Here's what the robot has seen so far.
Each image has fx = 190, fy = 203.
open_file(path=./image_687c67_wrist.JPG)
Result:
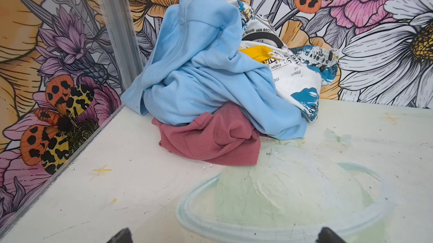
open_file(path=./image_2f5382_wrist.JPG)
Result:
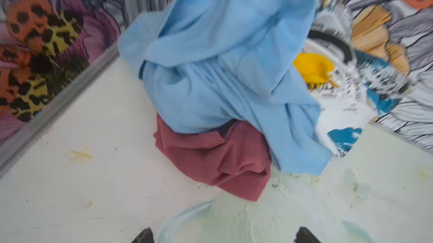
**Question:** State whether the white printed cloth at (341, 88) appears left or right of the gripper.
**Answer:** right

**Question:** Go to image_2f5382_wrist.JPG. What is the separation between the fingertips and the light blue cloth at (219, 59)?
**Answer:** 5.4 inches

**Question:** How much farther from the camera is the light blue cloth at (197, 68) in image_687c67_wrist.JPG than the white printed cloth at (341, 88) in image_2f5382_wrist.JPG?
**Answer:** 2.1 inches

